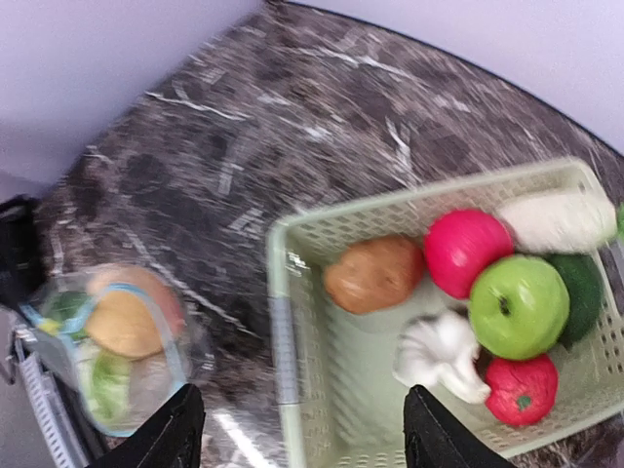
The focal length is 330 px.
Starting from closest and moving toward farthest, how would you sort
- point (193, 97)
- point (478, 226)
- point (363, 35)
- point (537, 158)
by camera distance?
1. point (478, 226)
2. point (537, 158)
3. point (363, 35)
4. point (193, 97)

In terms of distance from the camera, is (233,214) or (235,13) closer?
(233,214)

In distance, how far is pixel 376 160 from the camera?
1.216ft

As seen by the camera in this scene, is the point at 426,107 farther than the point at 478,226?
Yes

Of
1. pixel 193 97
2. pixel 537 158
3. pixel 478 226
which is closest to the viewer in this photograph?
pixel 478 226

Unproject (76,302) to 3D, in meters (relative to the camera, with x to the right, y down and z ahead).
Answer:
(-0.172, 0.052, 0.210)

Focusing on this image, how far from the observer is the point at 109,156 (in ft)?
1.72

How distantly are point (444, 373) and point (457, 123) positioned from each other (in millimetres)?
291

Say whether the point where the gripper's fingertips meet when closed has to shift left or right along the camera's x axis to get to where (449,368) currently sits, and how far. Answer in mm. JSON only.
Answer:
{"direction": "right", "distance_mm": 113}

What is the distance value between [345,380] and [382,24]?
57.5 centimetres

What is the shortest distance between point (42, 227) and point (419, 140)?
2.168ft

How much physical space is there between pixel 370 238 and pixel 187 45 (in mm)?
616

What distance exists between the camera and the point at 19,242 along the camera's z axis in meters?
0.23

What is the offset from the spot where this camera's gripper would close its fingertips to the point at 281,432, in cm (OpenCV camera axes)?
(-2.0, 13.3, 18.2)

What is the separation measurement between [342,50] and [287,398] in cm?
48.9

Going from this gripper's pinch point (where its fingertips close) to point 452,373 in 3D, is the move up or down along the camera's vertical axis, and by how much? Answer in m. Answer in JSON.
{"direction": "down", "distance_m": 0.055}

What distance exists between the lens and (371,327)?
0.29 m

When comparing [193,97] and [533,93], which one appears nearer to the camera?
[533,93]

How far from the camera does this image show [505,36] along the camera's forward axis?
35.0cm

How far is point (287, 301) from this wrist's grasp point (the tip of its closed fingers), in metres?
0.15

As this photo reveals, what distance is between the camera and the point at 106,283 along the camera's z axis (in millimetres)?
220

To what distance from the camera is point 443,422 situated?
0.07 m

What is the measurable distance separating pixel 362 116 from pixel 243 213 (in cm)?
19.3

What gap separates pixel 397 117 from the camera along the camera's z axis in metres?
0.39

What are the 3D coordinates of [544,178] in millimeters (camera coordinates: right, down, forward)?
(216, -50, 242)

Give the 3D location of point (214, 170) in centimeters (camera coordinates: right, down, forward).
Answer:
(-11.7, -8.6, 42.9)

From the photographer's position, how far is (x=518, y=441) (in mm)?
167
